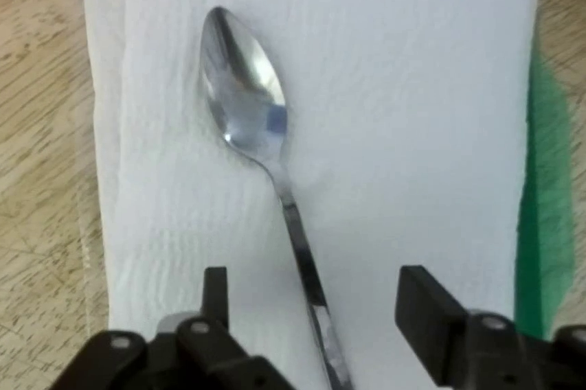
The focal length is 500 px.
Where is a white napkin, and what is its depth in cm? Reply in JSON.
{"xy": [400, 58], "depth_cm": 17.9}
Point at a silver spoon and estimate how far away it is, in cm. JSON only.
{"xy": [238, 76], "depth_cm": 17.6}
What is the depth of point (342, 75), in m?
0.178
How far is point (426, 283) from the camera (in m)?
0.147
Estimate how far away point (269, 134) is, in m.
0.176
